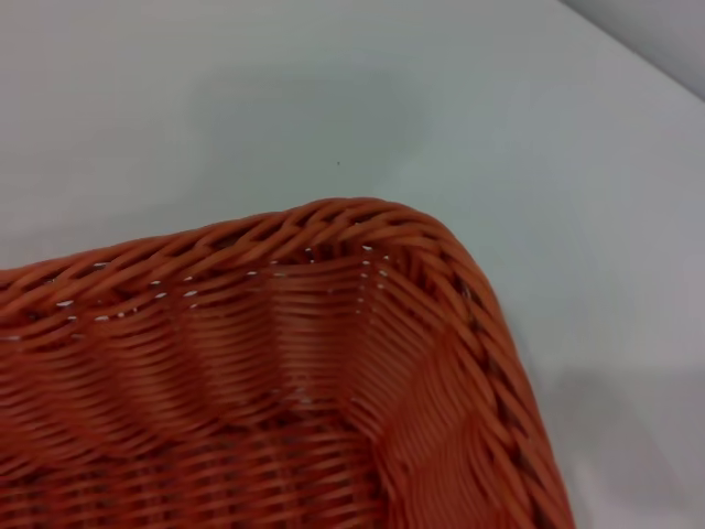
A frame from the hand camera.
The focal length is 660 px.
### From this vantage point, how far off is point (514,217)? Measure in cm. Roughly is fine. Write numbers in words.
twenty-nine centimetres

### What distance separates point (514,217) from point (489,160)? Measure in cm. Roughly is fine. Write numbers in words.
three centimetres

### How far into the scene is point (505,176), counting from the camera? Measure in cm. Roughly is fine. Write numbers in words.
thirty centimetres

